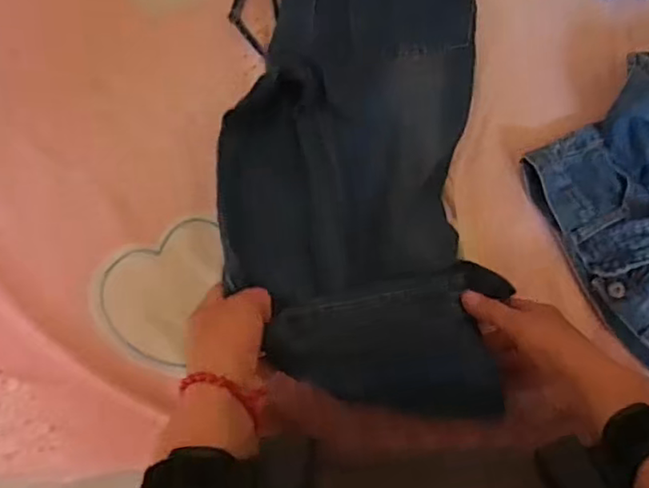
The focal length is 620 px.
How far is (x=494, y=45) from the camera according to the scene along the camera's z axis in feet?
2.34

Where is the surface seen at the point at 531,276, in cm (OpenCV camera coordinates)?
(22.2, 3.5, 64.7)

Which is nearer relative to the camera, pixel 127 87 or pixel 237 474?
pixel 237 474

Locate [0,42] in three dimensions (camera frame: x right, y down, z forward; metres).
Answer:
(-0.371, -0.234, 0.764)

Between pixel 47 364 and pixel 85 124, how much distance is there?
26.8 centimetres

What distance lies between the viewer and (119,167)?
2.367ft

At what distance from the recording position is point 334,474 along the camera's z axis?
51.6cm

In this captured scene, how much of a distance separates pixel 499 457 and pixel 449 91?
39.7 cm

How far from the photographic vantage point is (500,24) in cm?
72.1

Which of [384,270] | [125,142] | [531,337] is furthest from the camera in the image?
[125,142]

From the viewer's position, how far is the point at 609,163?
658mm

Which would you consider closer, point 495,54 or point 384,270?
point 384,270

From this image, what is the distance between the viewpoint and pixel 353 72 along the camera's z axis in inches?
27.10

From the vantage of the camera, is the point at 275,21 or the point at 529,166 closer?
the point at 529,166

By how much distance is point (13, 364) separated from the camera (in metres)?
0.66

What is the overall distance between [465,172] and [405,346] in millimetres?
242

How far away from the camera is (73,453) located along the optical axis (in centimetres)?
65.0

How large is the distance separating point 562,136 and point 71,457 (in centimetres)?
60.6

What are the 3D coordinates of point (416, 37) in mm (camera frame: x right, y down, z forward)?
(109, -242, 714)

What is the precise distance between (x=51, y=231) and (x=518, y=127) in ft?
1.70

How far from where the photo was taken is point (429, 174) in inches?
25.27

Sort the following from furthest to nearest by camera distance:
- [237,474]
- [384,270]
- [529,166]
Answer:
[529,166] > [384,270] > [237,474]

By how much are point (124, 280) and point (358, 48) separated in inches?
14.17
